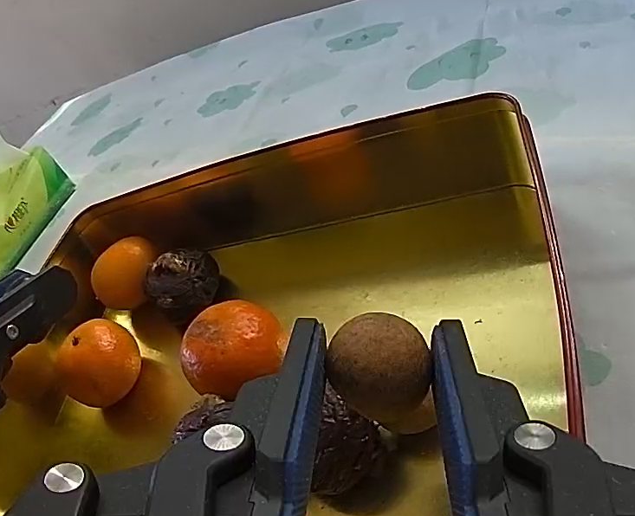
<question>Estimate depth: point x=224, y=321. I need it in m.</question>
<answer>I'd estimate 0.193m.</answer>
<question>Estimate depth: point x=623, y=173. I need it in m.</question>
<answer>I'd estimate 0.194m.</answer>
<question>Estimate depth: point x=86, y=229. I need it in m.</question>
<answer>I'd estimate 0.278m.</answer>
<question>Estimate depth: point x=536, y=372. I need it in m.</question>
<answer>I'd estimate 0.158m.</answer>
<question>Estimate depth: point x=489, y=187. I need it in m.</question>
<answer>I'd estimate 0.212m.</answer>
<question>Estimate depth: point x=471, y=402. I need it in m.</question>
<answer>I'd estimate 0.088m.</answer>
